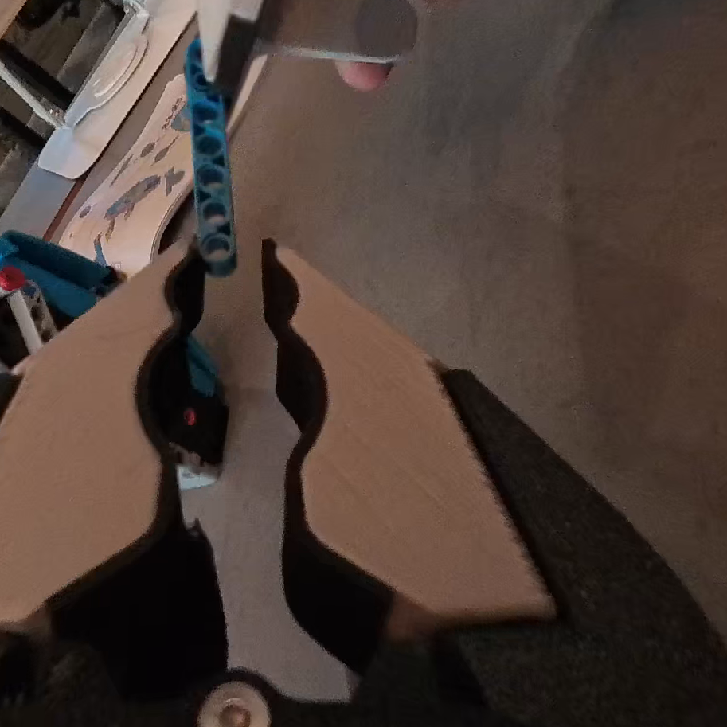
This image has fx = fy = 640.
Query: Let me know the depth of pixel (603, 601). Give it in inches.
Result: 2.9 in
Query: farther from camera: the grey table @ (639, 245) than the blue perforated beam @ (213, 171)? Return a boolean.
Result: True
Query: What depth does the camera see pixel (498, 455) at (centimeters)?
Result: 8.7 cm
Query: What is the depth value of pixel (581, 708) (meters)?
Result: 0.064 m
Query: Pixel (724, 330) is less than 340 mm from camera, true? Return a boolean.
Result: True
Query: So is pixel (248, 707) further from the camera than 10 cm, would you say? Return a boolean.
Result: False
